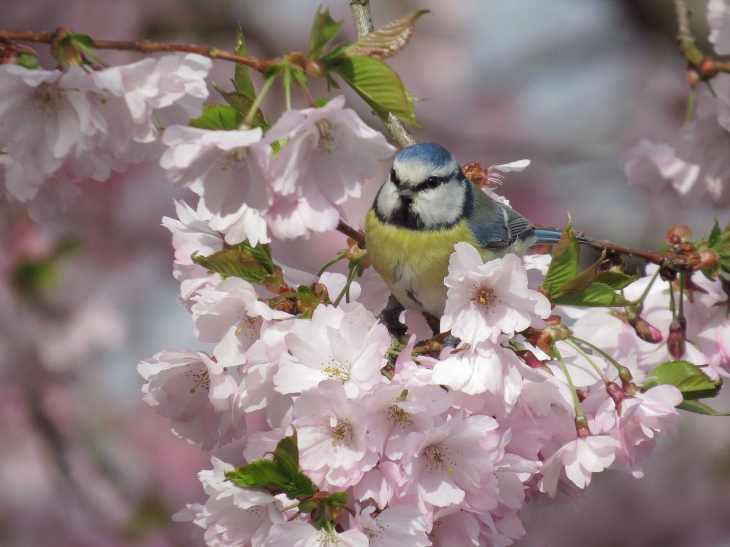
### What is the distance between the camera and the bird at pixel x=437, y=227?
45.8 cm

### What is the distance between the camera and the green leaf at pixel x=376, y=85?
32.5 cm

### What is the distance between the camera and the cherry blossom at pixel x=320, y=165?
33.6 cm

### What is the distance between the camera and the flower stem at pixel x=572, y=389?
36.3 cm

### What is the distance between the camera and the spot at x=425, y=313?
42.8 cm

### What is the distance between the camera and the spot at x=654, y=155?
55.6 cm

